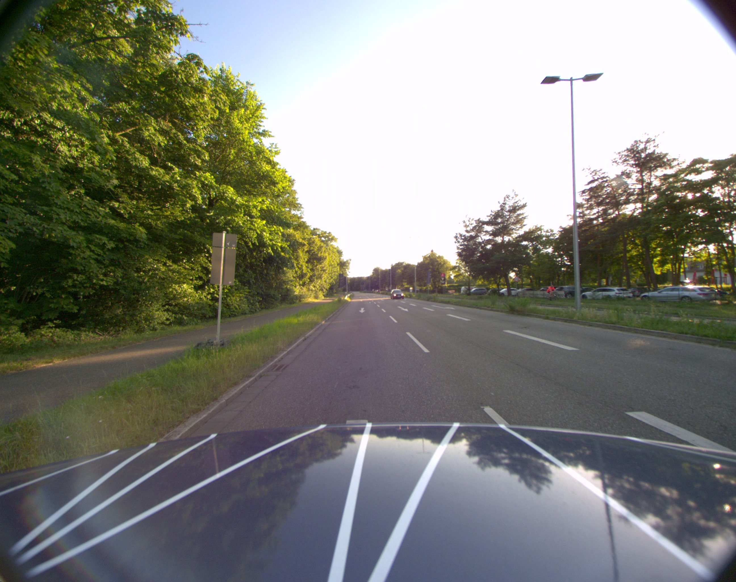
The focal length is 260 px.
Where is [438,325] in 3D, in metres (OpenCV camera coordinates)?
(3.07, 1.41, 11.47)

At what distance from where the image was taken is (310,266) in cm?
3151

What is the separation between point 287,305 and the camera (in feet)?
86.9

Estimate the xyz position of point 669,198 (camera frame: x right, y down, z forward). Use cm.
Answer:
(3425, -1089, 2954)

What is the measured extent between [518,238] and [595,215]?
51.7ft

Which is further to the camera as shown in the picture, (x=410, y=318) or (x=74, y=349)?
(x=410, y=318)

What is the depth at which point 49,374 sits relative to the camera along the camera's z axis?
5113mm

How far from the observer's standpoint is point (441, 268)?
76455mm

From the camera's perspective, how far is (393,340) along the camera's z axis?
847 centimetres

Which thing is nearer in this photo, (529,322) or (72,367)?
(72,367)

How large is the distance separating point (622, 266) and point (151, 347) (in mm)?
57251

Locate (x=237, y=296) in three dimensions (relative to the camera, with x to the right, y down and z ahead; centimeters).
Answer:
(-740, 15, 1448)

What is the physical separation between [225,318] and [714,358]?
693 inches

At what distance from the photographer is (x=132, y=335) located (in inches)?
343

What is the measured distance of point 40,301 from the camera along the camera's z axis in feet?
22.0

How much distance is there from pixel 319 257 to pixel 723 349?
34.8m

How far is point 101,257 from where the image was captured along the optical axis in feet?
25.5

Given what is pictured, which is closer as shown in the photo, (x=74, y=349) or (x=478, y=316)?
(x=74, y=349)

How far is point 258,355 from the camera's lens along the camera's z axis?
19.0ft

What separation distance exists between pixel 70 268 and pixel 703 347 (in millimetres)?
16137

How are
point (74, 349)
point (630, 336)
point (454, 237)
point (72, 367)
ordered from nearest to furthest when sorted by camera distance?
point (72, 367) < point (74, 349) < point (630, 336) < point (454, 237)

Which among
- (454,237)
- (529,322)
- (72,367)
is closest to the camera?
(72,367)

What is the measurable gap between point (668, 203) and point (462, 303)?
3310 centimetres
